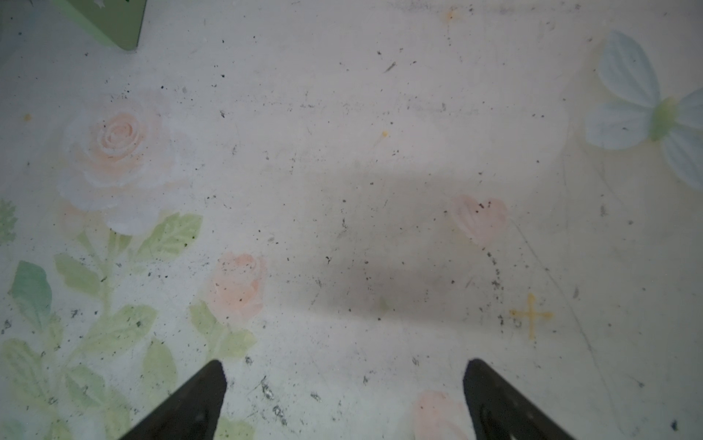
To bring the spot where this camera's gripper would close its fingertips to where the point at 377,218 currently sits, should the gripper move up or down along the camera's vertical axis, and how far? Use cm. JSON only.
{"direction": "up", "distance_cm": 5.9}

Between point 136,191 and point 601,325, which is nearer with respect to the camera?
point 601,325

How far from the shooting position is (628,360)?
6.00 inches

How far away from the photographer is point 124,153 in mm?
196

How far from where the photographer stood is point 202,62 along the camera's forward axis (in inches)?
7.91

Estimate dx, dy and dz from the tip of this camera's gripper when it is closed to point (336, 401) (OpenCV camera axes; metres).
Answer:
(-0.004, 0.054, 0.068)

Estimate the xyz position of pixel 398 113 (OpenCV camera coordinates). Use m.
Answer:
(0.041, -0.083, 0.183)

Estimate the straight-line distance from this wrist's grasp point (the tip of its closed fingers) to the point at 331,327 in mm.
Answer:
75

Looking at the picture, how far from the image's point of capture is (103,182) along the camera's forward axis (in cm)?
19.5

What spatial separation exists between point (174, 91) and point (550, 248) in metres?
0.30

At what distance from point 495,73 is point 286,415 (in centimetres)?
26.9

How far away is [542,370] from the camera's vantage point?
155 mm

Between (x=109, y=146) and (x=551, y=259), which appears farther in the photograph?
(x=109, y=146)

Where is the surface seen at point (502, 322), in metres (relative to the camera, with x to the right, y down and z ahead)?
(0.104, 0.055, 0.160)

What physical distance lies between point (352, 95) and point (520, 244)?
15.5cm

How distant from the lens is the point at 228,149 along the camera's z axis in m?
0.19

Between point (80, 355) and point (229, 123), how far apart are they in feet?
0.64

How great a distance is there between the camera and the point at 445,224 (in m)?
0.17

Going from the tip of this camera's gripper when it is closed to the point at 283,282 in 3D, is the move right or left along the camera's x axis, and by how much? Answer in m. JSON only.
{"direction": "left", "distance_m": 0.042}

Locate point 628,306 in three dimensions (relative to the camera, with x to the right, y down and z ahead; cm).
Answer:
(18.1, 4.4, 15.6)

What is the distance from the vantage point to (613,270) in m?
0.16

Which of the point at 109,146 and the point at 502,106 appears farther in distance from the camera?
the point at 109,146

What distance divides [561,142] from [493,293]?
0.360ft

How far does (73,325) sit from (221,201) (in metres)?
0.14

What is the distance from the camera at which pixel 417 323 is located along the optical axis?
0.16 m
